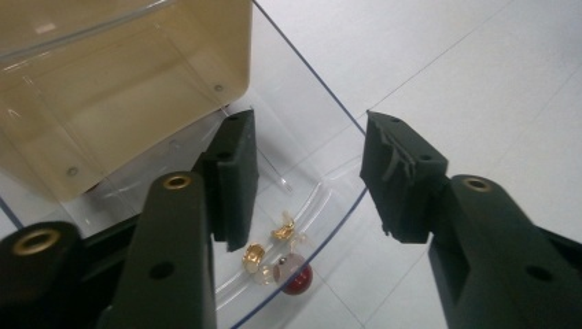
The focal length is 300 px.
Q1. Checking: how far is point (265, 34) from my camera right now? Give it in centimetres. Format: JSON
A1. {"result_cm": 24.6}

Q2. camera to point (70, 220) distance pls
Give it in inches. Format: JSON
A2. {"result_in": 6.3}

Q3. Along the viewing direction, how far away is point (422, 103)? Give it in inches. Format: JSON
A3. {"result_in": 9.3}

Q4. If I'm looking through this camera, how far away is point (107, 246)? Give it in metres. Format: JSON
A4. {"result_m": 0.072}

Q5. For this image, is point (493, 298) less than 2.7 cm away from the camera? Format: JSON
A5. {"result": false}

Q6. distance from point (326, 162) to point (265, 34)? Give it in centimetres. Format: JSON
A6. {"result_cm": 12.4}

